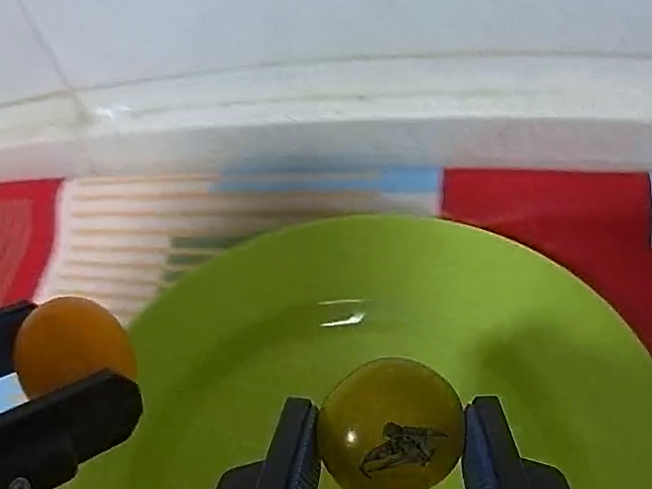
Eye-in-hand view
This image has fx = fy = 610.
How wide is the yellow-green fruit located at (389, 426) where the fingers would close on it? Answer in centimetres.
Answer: About 2.8 cm.
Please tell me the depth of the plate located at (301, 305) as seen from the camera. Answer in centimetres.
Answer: About 22.8 cm.
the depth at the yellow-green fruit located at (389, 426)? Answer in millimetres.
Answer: The yellow-green fruit located at (389, 426) sits about 106 mm away.
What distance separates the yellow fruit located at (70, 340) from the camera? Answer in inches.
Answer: About 5.4 in.
